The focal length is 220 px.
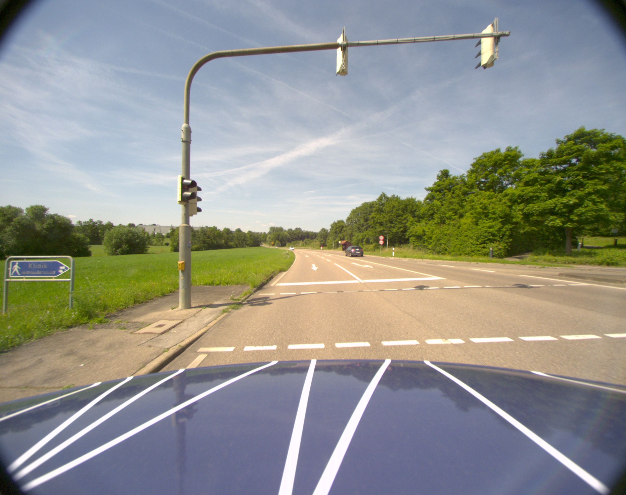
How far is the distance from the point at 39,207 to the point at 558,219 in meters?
93.6

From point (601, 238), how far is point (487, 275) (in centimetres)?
4751

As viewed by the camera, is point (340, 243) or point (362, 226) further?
point (340, 243)

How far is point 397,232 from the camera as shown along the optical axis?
3789cm

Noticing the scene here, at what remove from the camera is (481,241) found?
2248 centimetres

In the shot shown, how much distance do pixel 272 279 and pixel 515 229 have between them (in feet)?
95.4

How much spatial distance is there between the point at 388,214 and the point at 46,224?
8002cm

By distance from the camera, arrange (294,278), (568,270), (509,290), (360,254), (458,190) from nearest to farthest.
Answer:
(509,290), (294,278), (568,270), (360,254), (458,190)

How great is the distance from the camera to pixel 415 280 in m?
9.89

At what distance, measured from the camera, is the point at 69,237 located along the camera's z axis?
5816 cm

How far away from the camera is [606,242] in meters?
34.7

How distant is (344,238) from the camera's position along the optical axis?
257 ft

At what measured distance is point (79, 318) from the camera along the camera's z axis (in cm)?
428

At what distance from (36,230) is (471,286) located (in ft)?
281

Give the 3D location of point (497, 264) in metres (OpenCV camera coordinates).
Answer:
(13.29, 1.01, 15.94)

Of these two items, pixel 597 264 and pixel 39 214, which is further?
pixel 39 214

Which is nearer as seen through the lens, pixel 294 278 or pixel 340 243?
pixel 294 278

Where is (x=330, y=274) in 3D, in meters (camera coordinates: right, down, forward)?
(0.92, 1.43, 12.78)

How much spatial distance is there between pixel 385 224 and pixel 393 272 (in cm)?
3137

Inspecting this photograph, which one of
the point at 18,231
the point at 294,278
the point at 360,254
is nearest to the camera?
the point at 294,278

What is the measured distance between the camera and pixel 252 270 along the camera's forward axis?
504 inches

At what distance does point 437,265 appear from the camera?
1694 cm

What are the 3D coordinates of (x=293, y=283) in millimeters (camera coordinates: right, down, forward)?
(-936, 1533, 10038)
